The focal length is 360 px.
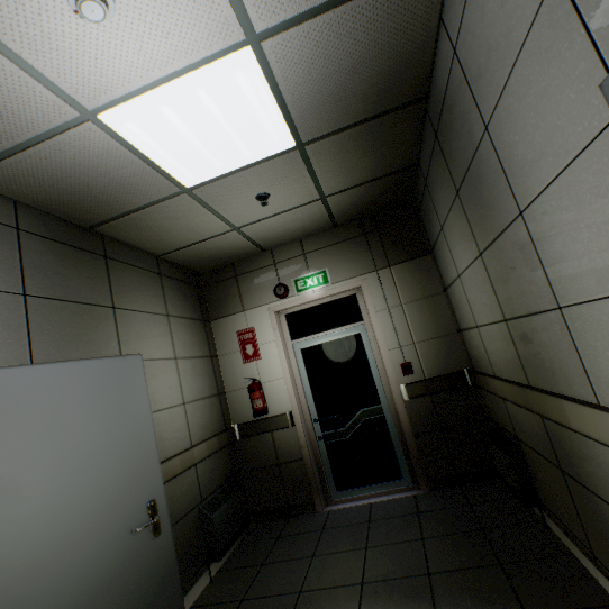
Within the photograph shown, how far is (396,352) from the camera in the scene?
14.3 feet

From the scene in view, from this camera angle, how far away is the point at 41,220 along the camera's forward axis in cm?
270

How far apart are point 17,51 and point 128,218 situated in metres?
1.65

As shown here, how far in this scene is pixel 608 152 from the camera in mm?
1091

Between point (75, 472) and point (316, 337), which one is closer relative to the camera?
point (75, 472)

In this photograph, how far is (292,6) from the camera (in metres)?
1.67

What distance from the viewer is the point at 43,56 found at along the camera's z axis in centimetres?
160

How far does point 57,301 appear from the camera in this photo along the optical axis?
265 cm

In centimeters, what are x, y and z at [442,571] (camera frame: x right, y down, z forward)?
(100, 194, 267)

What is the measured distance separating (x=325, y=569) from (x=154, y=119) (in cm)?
364

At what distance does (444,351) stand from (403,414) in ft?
2.86

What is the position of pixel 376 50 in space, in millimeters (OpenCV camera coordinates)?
(417, -1472, 2047)

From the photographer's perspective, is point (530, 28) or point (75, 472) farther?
point (75, 472)

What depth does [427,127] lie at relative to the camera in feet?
9.41

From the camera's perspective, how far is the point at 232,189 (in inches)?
122

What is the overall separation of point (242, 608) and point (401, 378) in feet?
8.71

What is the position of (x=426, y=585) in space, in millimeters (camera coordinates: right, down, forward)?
(849, 1959, 2562)

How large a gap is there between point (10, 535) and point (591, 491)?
2.95 meters

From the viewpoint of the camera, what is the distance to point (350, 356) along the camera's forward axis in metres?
4.63

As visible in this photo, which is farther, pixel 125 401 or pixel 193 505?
pixel 193 505

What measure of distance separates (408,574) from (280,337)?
8.97 feet

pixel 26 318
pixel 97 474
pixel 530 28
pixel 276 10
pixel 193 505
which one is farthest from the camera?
pixel 193 505

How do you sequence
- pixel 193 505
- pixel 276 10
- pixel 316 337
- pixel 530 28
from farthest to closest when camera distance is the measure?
pixel 316 337, pixel 193 505, pixel 276 10, pixel 530 28
